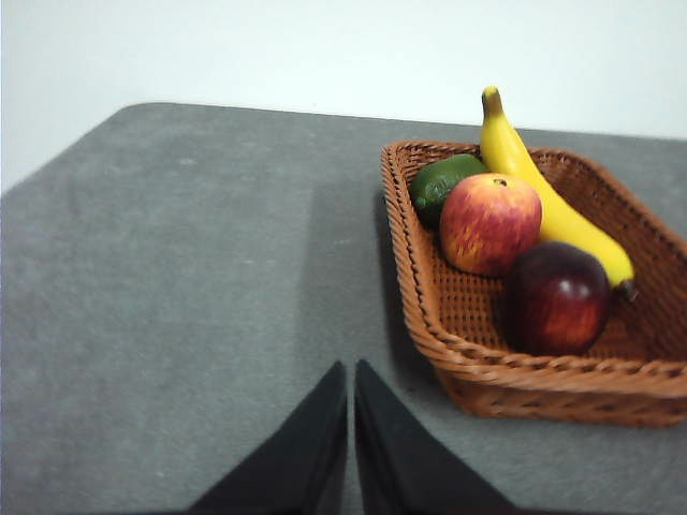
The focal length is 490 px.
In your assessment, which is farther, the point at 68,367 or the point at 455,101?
the point at 455,101

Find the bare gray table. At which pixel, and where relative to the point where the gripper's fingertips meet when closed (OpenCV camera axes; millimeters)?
(184, 278), offset (-120, -15, 223)

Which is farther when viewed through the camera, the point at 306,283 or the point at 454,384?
the point at 306,283

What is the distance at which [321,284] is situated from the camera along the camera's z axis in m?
0.354

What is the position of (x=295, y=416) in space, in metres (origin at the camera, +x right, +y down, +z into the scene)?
(-0.011, 0.030, 0.094)

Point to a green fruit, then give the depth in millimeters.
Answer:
(446,184), 385 millimeters

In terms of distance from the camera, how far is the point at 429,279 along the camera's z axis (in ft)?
1.111

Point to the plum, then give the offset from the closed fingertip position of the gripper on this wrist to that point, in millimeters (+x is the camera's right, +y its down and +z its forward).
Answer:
[558, 297], offset (111, -8, 142)

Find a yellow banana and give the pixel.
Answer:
[542,199]

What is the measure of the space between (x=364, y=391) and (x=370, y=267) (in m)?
0.277

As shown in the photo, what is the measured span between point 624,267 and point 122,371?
1.024 feet

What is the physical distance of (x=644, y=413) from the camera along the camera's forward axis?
0.839ft

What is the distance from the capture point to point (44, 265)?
34.5 centimetres

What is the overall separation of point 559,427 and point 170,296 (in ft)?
0.825

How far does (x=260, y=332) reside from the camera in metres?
0.306

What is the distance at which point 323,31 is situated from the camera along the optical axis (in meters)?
0.645

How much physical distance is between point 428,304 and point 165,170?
1.184 ft

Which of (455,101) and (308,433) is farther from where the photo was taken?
(455,101)

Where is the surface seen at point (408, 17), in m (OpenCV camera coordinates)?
(0.074, -0.315, 0.639)

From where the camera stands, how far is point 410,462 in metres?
0.077

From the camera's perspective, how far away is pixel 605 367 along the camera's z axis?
217mm
